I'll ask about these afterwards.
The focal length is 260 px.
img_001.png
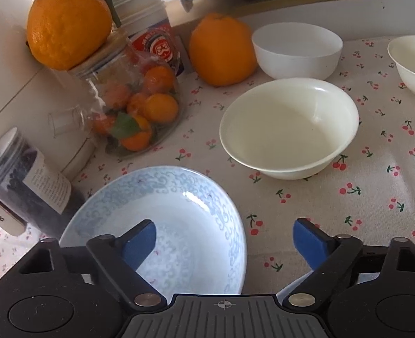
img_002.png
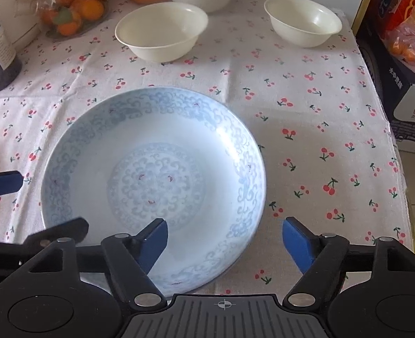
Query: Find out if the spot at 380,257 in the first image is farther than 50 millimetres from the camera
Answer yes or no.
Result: yes
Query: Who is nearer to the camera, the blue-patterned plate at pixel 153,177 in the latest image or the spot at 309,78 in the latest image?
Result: the blue-patterned plate at pixel 153,177 in the latest image
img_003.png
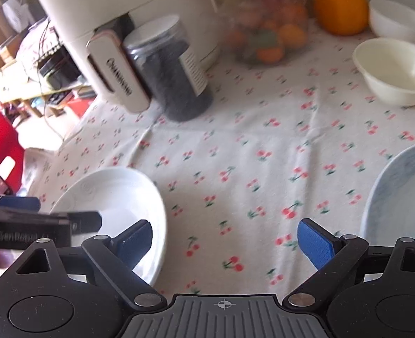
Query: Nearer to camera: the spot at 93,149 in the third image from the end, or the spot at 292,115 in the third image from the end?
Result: the spot at 292,115 in the third image from the end
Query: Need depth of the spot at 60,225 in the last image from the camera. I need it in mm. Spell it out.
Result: one hundred fifty millimetres
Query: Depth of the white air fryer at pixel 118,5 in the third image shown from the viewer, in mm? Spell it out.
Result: two hundred sixty-eight millimetres
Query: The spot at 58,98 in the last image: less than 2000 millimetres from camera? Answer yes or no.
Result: yes
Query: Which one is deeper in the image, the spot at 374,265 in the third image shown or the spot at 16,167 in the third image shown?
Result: the spot at 16,167 in the third image shown
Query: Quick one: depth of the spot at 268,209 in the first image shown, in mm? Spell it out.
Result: two hundred seven millimetres
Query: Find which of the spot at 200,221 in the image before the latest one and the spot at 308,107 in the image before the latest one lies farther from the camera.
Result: the spot at 308,107 in the image before the latest one
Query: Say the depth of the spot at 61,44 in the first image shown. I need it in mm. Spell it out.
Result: two hundred five millimetres
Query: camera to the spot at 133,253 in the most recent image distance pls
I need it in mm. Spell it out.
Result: one hundred five millimetres
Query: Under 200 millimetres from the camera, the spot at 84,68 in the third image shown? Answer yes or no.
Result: no
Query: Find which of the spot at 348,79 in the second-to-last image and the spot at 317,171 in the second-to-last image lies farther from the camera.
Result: the spot at 348,79 in the second-to-last image
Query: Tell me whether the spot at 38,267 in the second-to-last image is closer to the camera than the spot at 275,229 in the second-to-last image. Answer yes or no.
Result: yes
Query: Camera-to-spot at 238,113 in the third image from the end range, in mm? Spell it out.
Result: two hundred thirty-nine millimetres
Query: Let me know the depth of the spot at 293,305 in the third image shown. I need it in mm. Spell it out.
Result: fifty-six millimetres
